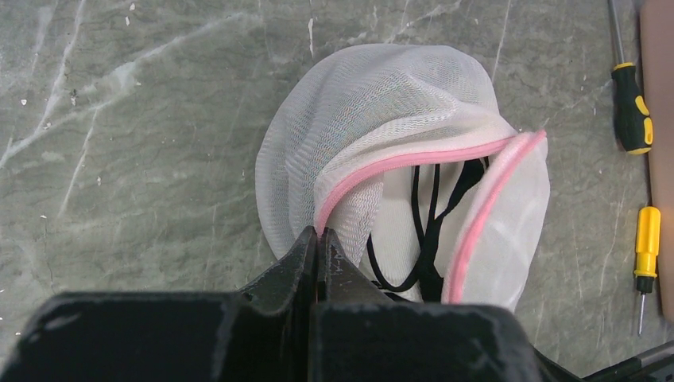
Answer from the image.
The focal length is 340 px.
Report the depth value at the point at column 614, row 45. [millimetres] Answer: Around 403 millimetres
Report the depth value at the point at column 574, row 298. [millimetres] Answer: Around 346 millimetres
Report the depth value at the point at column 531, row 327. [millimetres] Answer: Around 316 millimetres
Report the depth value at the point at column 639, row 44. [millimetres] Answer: Around 426 millimetres
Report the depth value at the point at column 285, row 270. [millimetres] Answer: Around 94 millimetres
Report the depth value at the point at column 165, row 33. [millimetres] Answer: Around 198 millimetres
